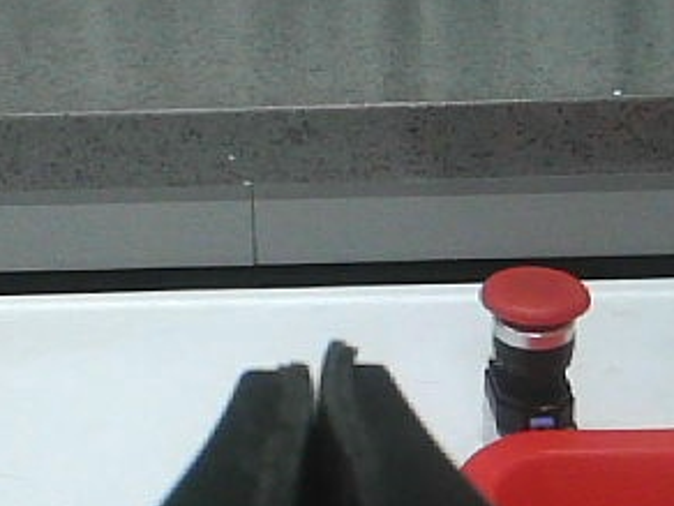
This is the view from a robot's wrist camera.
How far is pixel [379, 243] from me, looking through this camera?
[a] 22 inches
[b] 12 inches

[a]

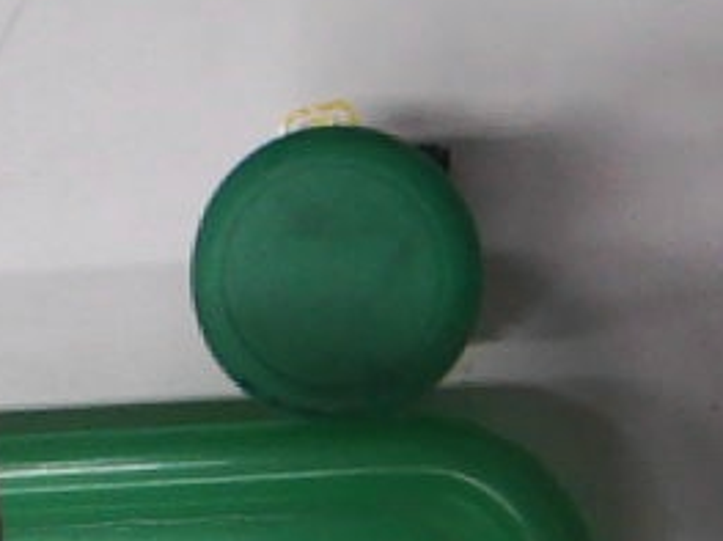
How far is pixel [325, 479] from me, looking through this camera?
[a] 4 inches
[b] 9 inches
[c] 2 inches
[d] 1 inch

[b]

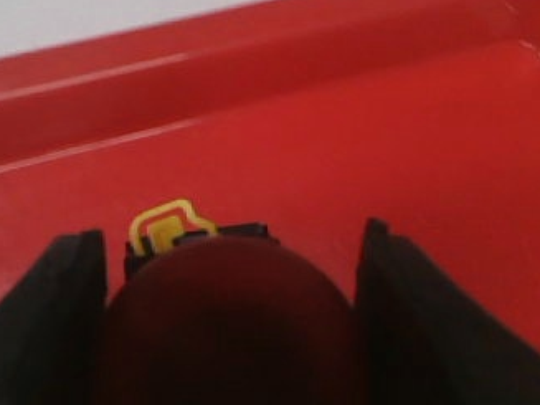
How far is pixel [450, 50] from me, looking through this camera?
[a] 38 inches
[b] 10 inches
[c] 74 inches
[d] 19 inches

[b]

